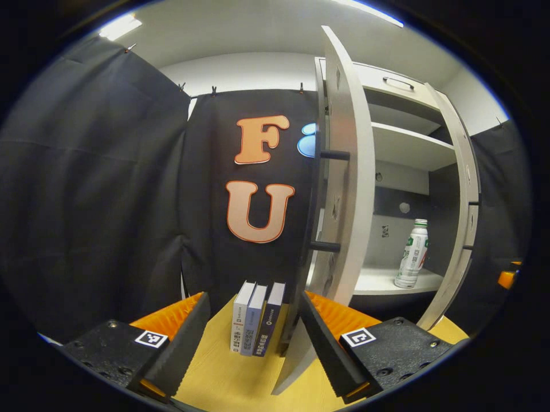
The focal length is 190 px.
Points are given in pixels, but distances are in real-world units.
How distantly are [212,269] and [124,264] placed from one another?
44.6 cm

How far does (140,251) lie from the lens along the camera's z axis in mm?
604

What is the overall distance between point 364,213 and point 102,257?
0.759m

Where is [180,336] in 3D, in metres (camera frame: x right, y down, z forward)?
(-0.050, 0.083, 0.066)

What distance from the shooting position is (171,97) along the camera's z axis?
74.4cm

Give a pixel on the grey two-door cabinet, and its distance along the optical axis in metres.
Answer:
(405, 149), 0.450 metres

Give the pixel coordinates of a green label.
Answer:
[412, 254]

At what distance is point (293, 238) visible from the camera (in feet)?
2.662

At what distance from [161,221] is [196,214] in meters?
0.176

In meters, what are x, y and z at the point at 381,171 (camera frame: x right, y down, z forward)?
(0.420, -0.153, 0.619)

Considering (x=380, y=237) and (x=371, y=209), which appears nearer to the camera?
(x=371, y=209)

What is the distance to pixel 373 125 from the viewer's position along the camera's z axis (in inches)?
15.11

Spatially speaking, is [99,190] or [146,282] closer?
[99,190]

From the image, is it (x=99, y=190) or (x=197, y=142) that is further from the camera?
(x=197, y=142)

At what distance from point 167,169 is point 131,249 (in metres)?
0.458

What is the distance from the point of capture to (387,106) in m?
0.445

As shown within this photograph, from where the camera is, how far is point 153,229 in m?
0.677

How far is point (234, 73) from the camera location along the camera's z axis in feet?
3.015

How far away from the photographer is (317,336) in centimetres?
8.4
